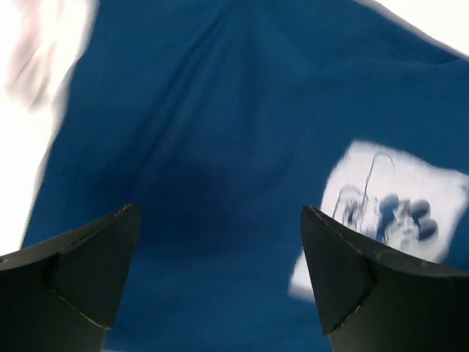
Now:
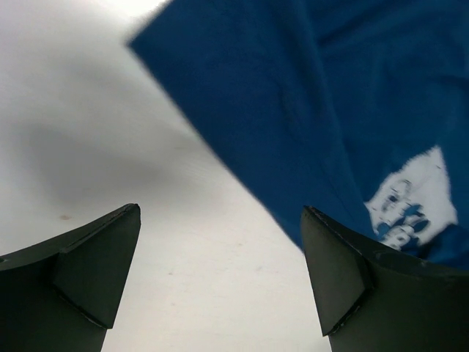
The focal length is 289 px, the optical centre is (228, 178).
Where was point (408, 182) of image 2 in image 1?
hidden
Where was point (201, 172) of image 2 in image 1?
hidden
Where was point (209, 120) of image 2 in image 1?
hidden
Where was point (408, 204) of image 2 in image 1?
hidden
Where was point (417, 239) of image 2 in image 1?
hidden
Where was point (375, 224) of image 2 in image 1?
hidden
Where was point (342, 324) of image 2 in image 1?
on the gripper
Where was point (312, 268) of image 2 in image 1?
on the gripper
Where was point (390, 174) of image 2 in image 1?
hidden
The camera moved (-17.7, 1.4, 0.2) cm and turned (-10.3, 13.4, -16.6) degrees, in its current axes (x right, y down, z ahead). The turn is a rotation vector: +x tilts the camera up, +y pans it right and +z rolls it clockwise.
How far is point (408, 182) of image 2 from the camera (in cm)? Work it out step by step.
Same point in image 1: hidden, so can't triangulate
Depth ≈ 32.0 cm
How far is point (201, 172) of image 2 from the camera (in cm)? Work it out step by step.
Same point in image 1: hidden, so can't triangulate
Depth ≈ 23.6 cm
